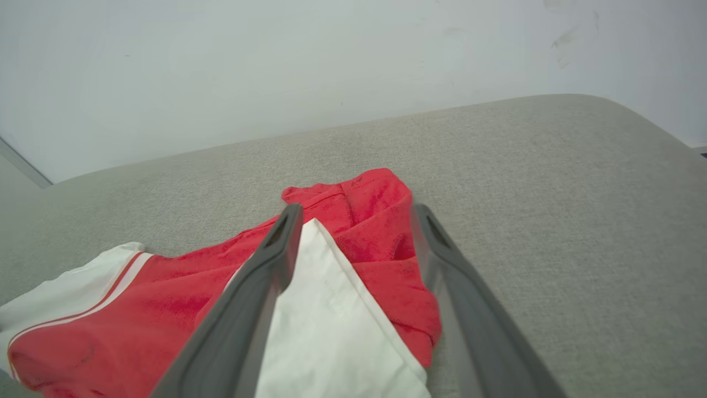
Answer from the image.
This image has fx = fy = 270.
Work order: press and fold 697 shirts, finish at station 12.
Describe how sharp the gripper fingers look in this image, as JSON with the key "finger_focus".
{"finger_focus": "blurry"}
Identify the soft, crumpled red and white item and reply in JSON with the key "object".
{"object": "cloth or garment"}
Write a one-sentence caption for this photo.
A gripper reaches toward a crumpled piece of fabric lying on a grey surface.
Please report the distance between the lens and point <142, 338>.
That's 18.4 cm.
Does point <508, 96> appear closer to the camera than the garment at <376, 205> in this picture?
No.
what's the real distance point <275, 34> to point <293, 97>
Approximately 12.2 cm.
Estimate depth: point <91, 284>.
Depth: 23.2 cm.
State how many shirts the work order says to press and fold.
697 shirts
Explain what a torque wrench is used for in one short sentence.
A torque wrench tightens a bolt or nut to a set amount of torque.
